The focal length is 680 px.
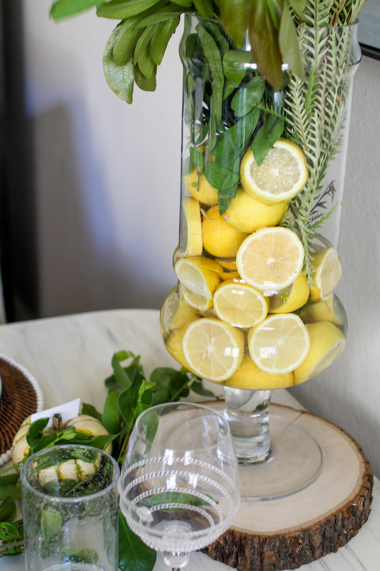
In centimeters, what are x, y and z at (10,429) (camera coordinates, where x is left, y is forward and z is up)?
(21, 80, -17)

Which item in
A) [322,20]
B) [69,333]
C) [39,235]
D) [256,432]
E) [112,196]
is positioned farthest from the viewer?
[39,235]

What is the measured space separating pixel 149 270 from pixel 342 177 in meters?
0.78

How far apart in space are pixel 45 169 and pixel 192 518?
1.56 m

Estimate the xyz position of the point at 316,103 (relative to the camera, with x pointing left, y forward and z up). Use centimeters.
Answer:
(-11, 57, 15)

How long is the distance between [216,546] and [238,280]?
0.81 ft

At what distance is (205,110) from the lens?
601mm

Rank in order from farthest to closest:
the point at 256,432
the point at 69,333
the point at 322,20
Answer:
the point at 69,333
the point at 256,432
the point at 322,20

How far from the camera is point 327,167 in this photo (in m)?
0.61

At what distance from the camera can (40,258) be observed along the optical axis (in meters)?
2.11

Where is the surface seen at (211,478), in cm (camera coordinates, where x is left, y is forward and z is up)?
(-2, 54, -15)

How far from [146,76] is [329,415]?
1.73 feet

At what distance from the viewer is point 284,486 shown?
691mm

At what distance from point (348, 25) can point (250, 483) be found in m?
0.44

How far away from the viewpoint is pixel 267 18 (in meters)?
0.43

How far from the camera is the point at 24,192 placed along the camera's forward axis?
7.07ft

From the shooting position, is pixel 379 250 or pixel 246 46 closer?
pixel 246 46

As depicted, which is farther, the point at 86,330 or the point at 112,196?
the point at 112,196

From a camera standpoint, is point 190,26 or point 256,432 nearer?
point 190,26

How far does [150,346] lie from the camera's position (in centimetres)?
100

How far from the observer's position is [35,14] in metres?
1.80

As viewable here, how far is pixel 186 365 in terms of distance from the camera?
667 mm

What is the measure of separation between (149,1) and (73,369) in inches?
21.8
